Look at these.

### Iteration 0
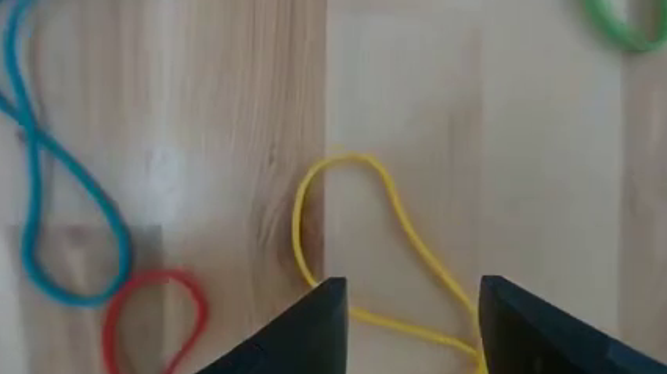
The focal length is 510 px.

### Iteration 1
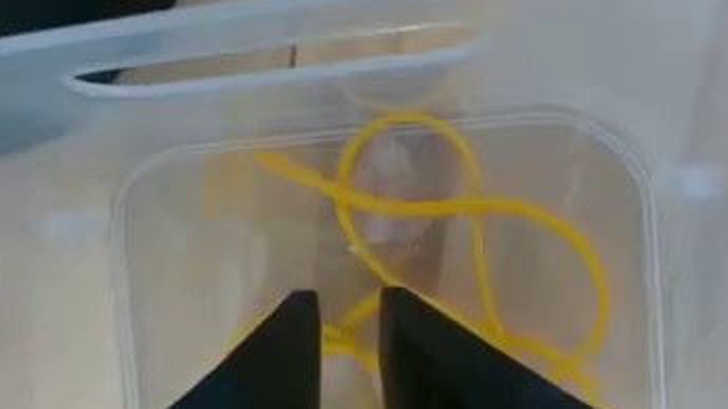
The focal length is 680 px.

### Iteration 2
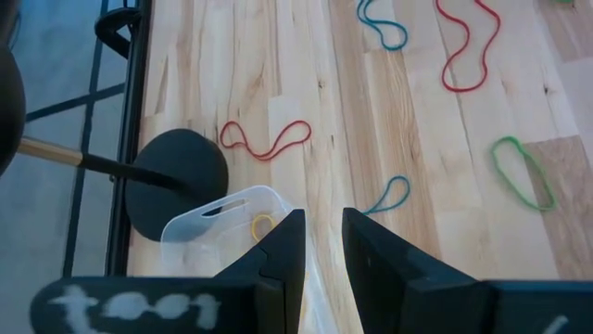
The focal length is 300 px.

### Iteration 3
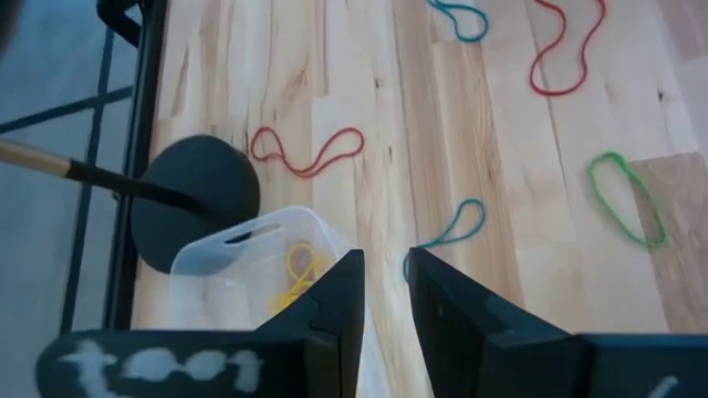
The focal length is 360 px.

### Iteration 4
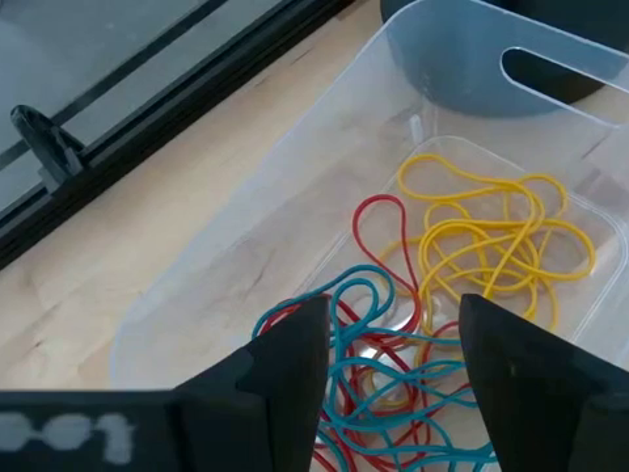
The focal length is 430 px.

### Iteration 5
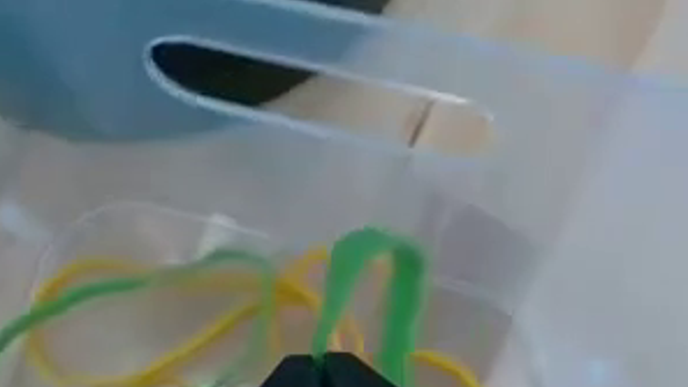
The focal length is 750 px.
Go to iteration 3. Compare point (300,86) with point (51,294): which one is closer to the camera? Looks like point (300,86).
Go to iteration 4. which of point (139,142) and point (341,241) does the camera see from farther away Probably point (139,142).
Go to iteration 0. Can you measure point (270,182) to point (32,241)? roughly 6.4 centimeters
